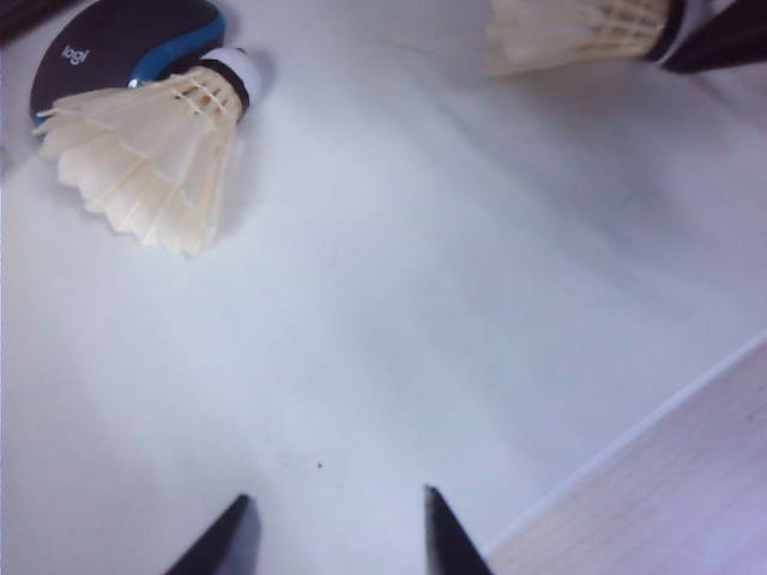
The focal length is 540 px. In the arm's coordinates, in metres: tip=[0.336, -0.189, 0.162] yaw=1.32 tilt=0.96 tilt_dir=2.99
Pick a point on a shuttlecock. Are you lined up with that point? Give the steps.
Shuttlecock: pixel (145, 149)
Spot straight below the gripper: (401, 528)
Gap right in the image: about -0.078 m
Gap up in the image: about 0.109 m
Image right, in the arm's axes = (cos(yaw), sin(yaw)) = (cos(1.32), sin(1.32)) = (0.248, 0.969)
Image up, in the arm's axes = (-sin(yaw), cos(yaw)) = (-0.969, 0.248)
Move = gap right * image right + gap up * image up = -0.078 * (0.248, 0.969) + 0.109 * (-0.969, 0.248) = (-0.125, -0.049) m
Target = tip + move = (0.336, -0.189) + (-0.125, -0.049) = (0.211, -0.238) m
Length of the move = sqrt((-0.125)^2 + (-0.049)^2) = 0.134 m
Lined up (within 0.02 m)? 0.134 >= 0.02, so no
